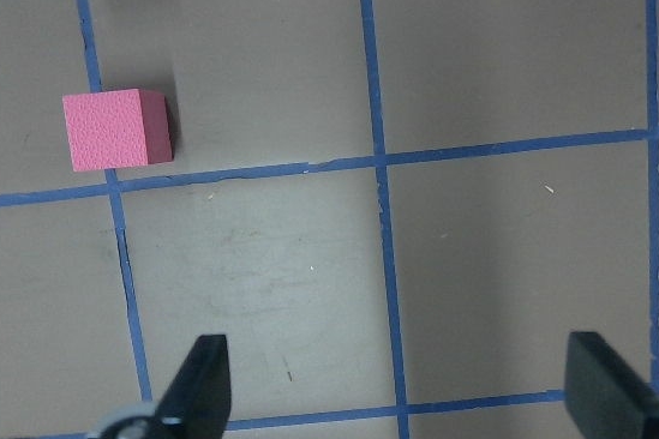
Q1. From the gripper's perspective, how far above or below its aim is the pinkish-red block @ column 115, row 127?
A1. 41 mm up.

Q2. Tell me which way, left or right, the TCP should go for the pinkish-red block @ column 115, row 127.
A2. Left.

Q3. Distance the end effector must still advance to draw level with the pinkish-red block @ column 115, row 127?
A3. Approx. 284 mm.

